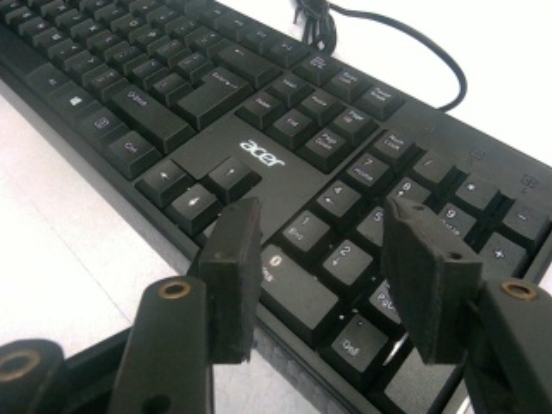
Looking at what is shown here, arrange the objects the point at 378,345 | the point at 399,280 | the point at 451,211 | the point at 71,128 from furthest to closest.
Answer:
the point at 71,128, the point at 451,211, the point at 378,345, the point at 399,280

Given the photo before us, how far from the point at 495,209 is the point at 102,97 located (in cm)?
18.5

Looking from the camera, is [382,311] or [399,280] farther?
[382,311]

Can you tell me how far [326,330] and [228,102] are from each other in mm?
114

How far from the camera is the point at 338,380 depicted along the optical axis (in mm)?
110

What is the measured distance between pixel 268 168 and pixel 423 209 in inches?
3.18

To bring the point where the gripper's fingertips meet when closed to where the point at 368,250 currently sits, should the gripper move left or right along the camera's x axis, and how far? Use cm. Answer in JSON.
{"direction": "right", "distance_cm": 2.0}

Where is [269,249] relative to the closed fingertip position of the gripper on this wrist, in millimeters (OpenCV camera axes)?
(-15, 7, 21)

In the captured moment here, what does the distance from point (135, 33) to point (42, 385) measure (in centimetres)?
21.0

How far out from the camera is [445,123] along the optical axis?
16.8 centimetres

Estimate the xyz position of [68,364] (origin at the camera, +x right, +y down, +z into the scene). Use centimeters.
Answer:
(-3.4, 2.6, 6.2)

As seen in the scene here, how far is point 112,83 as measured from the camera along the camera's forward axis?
7.49 inches

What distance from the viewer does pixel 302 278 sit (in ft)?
0.413

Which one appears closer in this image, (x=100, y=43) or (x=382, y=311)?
(x=382, y=311)

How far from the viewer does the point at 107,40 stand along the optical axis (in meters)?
0.212

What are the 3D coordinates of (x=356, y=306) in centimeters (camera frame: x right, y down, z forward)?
(2.7, 3.3, 12.3)

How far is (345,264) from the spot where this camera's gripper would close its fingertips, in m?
0.022

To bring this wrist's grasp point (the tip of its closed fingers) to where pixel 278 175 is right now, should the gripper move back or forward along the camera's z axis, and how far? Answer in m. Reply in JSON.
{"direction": "forward", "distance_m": 0.044}

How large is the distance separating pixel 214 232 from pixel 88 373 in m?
0.036

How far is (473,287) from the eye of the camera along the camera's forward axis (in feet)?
0.224

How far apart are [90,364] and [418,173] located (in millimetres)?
127

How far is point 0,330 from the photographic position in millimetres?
139

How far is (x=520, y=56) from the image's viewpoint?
0.233 metres

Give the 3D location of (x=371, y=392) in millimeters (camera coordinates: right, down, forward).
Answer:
(28, 54, 107)

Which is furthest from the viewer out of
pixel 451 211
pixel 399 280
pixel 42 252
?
pixel 42 252

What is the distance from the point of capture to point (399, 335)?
0.115 metres

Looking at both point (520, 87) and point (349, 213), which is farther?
point (520, 87)
